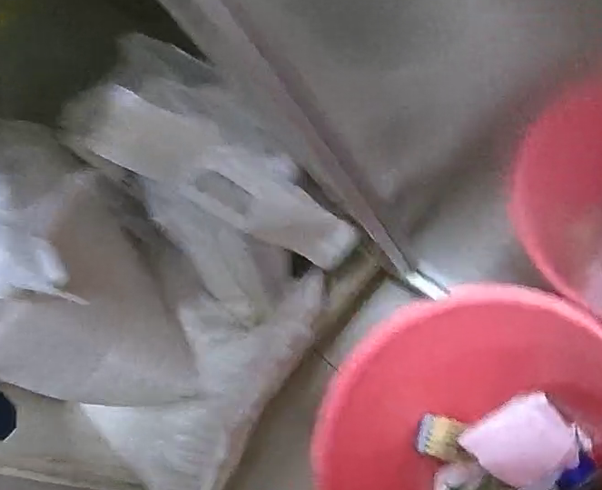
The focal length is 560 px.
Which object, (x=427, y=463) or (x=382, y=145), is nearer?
(x=382, y=145)

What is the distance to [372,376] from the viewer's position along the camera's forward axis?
0.340 m

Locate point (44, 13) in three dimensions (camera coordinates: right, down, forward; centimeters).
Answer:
(-19.6, -18.2, 36.2)

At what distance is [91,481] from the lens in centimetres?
42.7

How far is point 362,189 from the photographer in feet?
1.319

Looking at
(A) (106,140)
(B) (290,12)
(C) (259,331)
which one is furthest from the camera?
(C) (259,331)

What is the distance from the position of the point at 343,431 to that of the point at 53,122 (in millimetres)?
322

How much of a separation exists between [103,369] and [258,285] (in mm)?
148

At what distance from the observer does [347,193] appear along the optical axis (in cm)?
41.7

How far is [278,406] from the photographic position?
1.949 ft

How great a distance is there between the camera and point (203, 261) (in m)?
0.464

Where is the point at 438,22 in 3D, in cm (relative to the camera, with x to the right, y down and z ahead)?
(4.3, -8.0, 18.1)

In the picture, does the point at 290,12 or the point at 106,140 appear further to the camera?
the point at 106,140

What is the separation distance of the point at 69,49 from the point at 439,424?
0.411 m

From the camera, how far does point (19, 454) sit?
0.378m

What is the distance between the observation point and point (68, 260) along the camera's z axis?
37.6 centimetres

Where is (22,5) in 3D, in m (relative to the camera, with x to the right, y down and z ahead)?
(-0.211, -0.188, 0.351)

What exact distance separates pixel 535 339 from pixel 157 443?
33.3cm

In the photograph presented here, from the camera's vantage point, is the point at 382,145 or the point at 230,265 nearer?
the point at 382,145

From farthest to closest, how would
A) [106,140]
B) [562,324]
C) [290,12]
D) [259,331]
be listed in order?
[259,331], [106,140], [562,324], [290,12]

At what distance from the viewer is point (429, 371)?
370 millimetres

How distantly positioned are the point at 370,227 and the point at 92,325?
0.755 feet

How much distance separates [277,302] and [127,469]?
20.5cm
